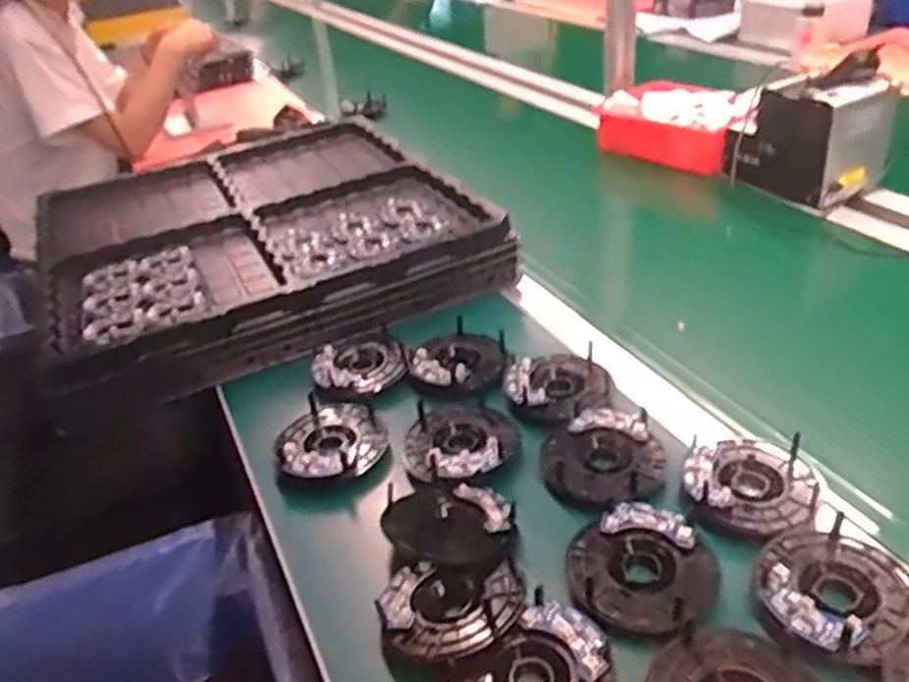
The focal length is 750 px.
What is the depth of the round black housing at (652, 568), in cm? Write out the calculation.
Edge pixels: (565, 568), (719, 568)
True span ≈ 10.9 cm
Apparent span = 719 - 565 = 154 px
Depth = focal length * true span / apparent span = 750 * 10.9 / 154 = 53.1 cm
